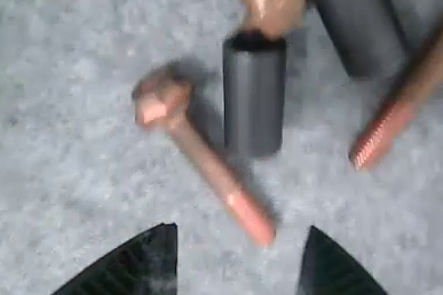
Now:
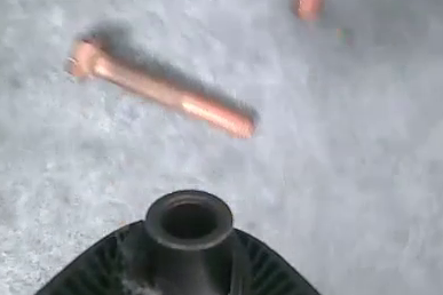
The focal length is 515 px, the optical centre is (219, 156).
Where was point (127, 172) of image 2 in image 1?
[112, 237]
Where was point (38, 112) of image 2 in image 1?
[30, 155]
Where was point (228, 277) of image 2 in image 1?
on the gripper
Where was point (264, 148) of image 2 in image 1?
[267, 257]
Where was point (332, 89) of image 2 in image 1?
[360, 228]
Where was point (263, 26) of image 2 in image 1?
[316, 152]
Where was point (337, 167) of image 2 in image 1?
hidden
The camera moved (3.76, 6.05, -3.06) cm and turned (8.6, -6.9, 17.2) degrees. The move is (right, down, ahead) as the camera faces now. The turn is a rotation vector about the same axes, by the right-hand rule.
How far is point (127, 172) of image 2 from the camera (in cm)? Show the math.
Match in image 1: (112, 237)
Lens distortion: small
Corrected for the turn = (112, 237) rotated by (-8.6, 6.9, -17.2) degrees = (213, 336)
Parallax in y = 336 - 172 = 164 px
Pixels from centre = 336 - 156 = 180 px
Depth = (focal length * move down - pixels from centre * move ahead) / parallax = (515 * 6.05 - 180 * (-3.06)) / 164 = (3115.75 - (-550.8)) / 164 = 3666.55 / 164 = 22.4 cm
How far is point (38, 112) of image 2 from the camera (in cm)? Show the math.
Match in image 1: (30, 155)
Lens distortion: small
Corrected for the turn = (30, 155) rotated by (-8.6, 6.9, -17.2) degrees = (113, 277)
Parallax in y = 277 - 112 = 165 px
Pixels from centre = 277 - 156 = 121 px
Depth = (focal length * move down - pixels from centre * move ahead) / parallax = (515 * 6.05 - 121 * (-3.06)) / 165 = (3115.75 - (-370.26)) / 165 = 3486.01 / 165 = 21.1 cm
